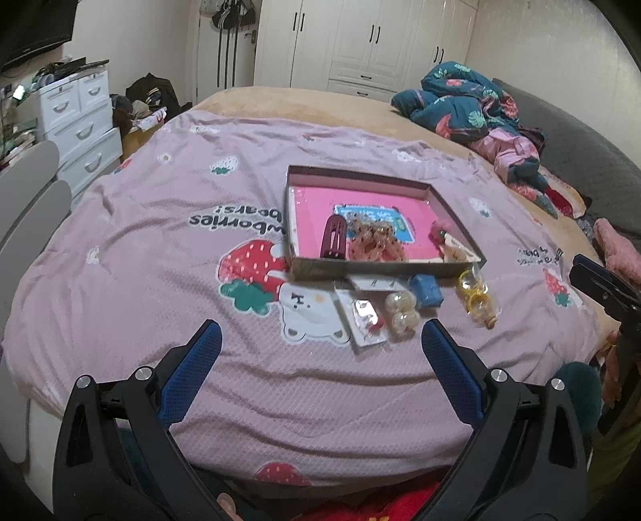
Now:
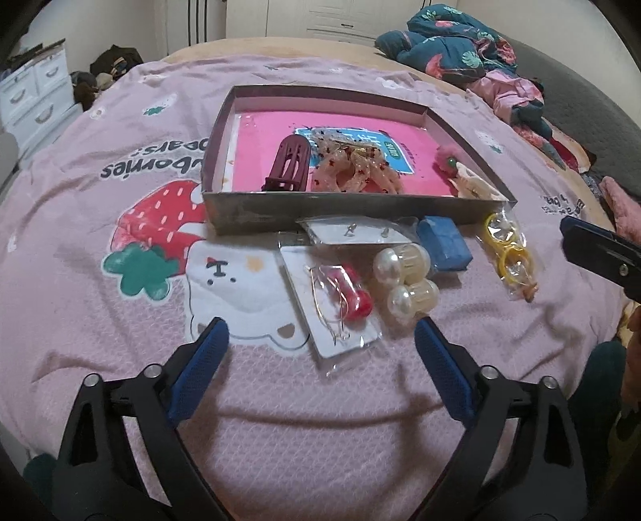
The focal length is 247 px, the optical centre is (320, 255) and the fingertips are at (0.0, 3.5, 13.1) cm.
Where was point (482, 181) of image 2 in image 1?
[462, 248]
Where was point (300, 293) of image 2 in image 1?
[347, 315]
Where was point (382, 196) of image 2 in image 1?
[392, 264]
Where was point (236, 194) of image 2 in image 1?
[311, 259]
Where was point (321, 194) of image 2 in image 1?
[357, 262]
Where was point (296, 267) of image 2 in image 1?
[344, 301]
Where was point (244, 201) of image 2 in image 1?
[315, 263]
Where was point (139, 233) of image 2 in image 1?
[241, 273]
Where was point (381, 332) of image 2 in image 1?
[388, 336]
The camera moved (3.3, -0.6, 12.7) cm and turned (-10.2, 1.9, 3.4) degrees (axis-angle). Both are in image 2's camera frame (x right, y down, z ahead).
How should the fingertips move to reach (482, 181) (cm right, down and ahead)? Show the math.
Same point in image 1: (462, 248)
Lens distortion: too large to triangulate
Depth by eye ≈ 22.4 cm
Right of the camera ≈ 18.3 cm
Down from the camera ≈ -8.3 cm
From the fingertips = (right, down, depth) - fingertips = (18.3, -8.3, 22.4) - (0.0, 3.5, 13.1) = (18.3, -11.8, 9.3) cm
Between the fingers? no
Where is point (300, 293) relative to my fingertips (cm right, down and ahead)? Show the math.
Same point in image 1: (347, 315)
Lens distortion: small
Without the rotation = (347, 315) rotated by (10.2, -1.9, -3.4) degrees = (340, 268)
Parallax in x = 340 - 300 = 40 px
Pixels from centre = 340 - 320 = 20 px
Depth = (focal length · move right - pixels from centre · move ahead) / parallax = (247 · 3.3 - 20 · 12.7) / 40 = (815.1 - 254) / 40 = 561.1 / 40 = 14.0 cm
Right of the camera = (x - centre x) · depth / focal length = (300 - 320) · 14.0 / 247 = -1.1 cm
Down from the camera = (y - centre y) · depth / focal length = (293 - 255) · 14.0 / 247 = 2.2 cm
From the fingertips = (right, down, depth) - fingertips = (-1.1, 2.2, 14.0) - (0.0, 3.5, 13.1) = (-1.1, -1.3, 0.9) cm
Between the fingers? maybe
